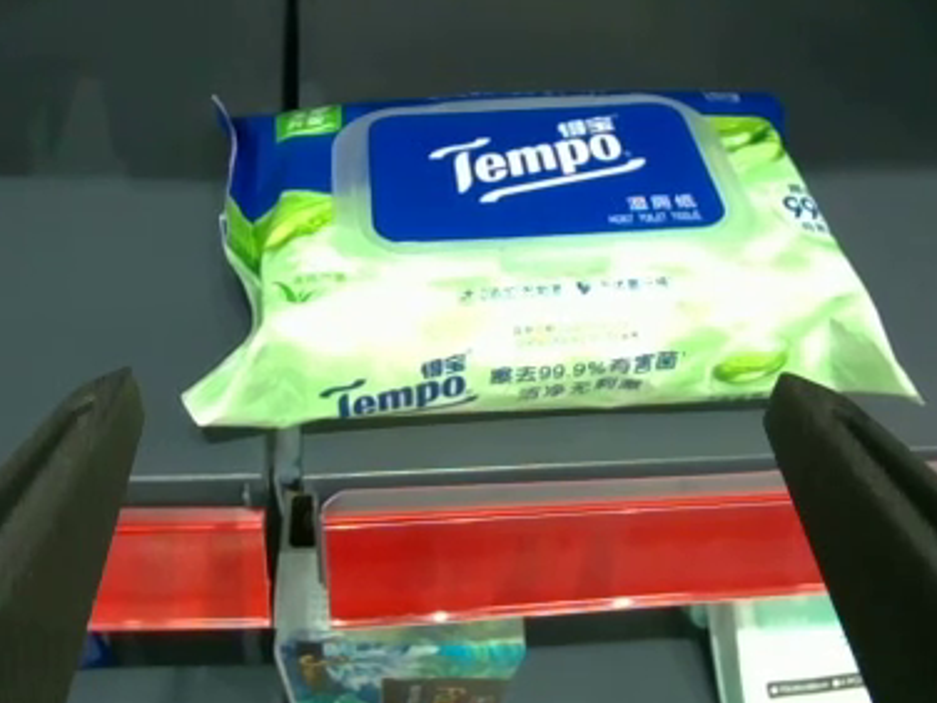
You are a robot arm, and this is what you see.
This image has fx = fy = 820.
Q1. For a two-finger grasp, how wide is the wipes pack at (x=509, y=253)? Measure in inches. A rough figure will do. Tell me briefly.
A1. About 4in.

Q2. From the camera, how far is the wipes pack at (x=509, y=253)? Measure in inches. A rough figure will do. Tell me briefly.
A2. Depth: 9in.

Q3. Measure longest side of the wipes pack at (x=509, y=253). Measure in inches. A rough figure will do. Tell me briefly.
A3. Looks like 7in.

